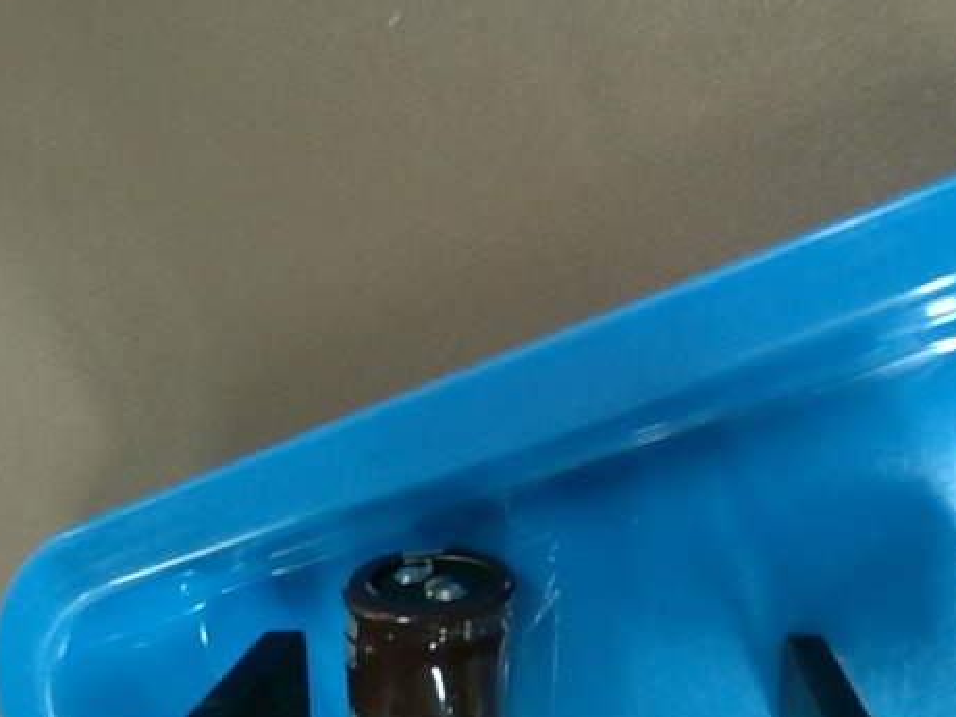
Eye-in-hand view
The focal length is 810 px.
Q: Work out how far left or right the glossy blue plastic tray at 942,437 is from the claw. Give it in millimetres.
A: Roughly 67 mm to the right for the glossy blue plastic tray at 942,437.
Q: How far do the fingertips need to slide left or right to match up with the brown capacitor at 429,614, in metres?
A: For the brown capacitor at 429,614: 0.017 m to the left.
